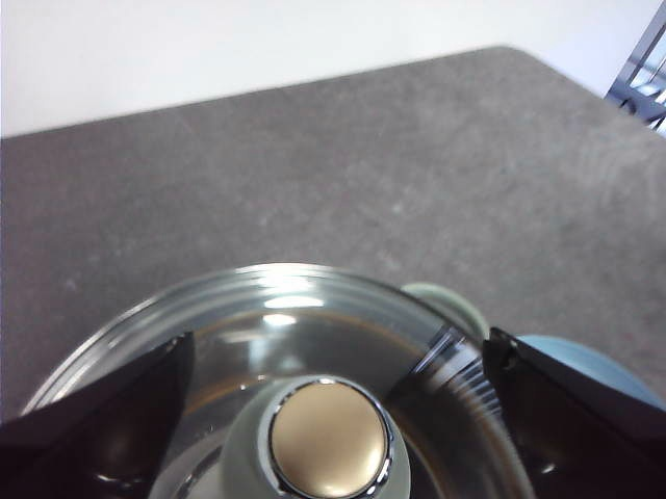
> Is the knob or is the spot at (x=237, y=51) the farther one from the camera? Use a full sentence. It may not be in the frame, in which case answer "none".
Seen from the camera, of the knob and the spot at (x=237, y=51) the further one is the spot at (x=237, y=51).
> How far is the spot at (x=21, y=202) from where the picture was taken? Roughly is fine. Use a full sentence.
Along the camera's viewing axis, the spot at (x=21, y=202) is 46cm out.
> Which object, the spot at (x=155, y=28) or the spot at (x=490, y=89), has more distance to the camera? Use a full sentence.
Of the two, the spot at (x=155, y=28) and the spot at (x=490, y=89), the farther is the spot at (x=490, y=89).
